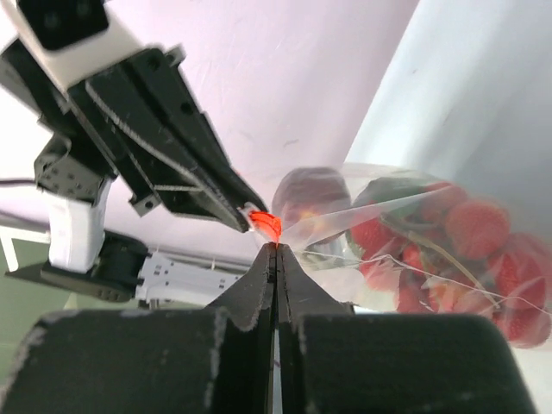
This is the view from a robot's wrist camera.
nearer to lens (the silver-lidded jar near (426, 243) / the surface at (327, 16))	not visible
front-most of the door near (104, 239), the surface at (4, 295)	can't see any door
the surface at (373, 78) distance from lens	662 millimetres
lens-to-bag near (405, 250) distance	251 millimetres
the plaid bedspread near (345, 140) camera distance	plaid bedspread not found
